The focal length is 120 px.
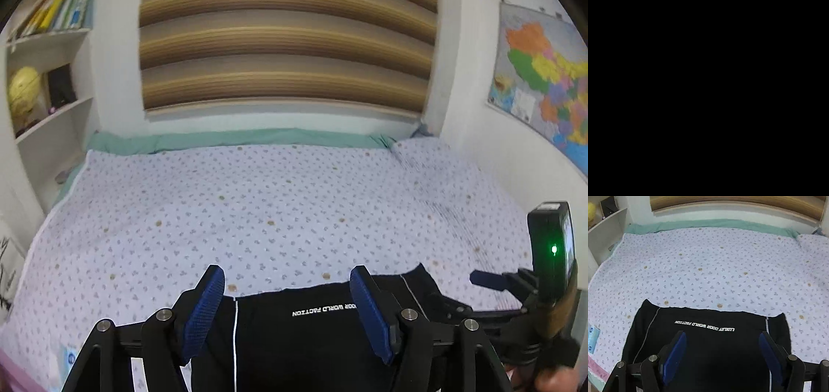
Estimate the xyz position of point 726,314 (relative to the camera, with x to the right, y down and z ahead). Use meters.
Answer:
(0.051, 0.057, 0.344)

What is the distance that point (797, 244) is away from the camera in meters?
0.60

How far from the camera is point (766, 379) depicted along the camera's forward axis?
0.21 metres

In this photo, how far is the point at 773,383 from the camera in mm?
200

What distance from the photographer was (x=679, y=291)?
500 millimetres

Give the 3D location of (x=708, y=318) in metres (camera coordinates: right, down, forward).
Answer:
(-0.001, 0.068, 0.336)

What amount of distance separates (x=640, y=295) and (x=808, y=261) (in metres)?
0.88

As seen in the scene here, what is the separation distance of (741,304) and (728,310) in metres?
0.05

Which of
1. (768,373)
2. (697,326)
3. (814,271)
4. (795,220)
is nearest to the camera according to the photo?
(768,373)

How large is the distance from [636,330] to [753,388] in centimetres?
37.8

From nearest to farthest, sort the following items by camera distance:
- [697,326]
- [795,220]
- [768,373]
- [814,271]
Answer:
[768,373], [697,326], [814,271], [795,220]

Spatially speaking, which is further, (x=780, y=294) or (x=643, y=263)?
(x=643, y=263)

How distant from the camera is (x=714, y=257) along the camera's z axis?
1.973ft

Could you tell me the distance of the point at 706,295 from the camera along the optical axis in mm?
469

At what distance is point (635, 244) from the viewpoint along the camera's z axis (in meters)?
0.86

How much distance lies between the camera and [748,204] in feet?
2.21

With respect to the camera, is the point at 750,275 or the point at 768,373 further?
the point at 750,275

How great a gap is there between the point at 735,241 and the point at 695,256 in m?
0.24

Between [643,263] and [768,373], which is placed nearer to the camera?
[768,373]

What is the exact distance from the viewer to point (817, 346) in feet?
0.90

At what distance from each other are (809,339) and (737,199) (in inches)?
36.21

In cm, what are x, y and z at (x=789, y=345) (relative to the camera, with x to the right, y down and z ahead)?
(21.6, 13.8, 26.2)

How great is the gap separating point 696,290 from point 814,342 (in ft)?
1.62
